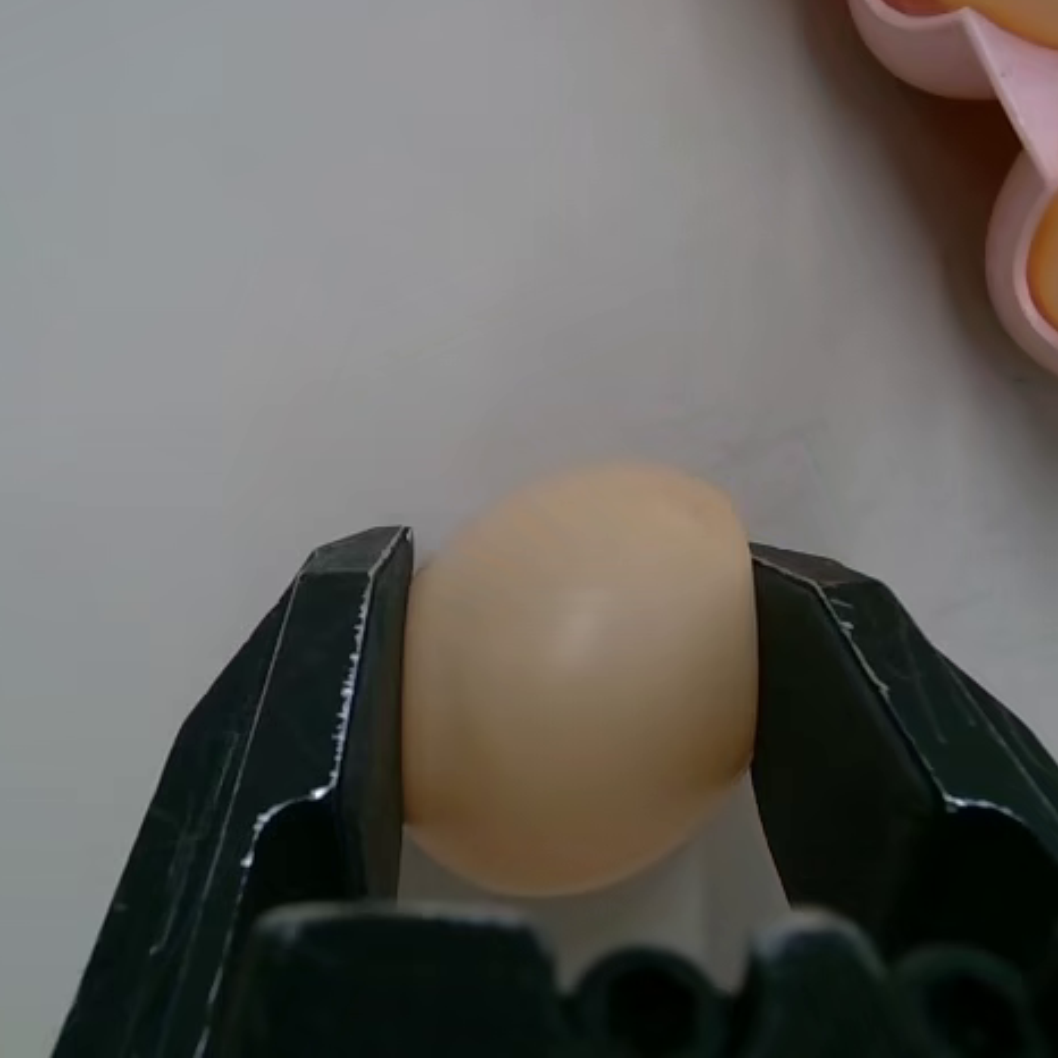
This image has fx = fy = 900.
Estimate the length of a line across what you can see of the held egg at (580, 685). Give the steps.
True size ≈ 4.1 cm
Endpoints: (580, 471), (580, 891)
Size in the image = 891 − 471 = 420 px
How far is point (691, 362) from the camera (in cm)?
12.3
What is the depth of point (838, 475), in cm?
12.2
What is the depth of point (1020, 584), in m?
0.122
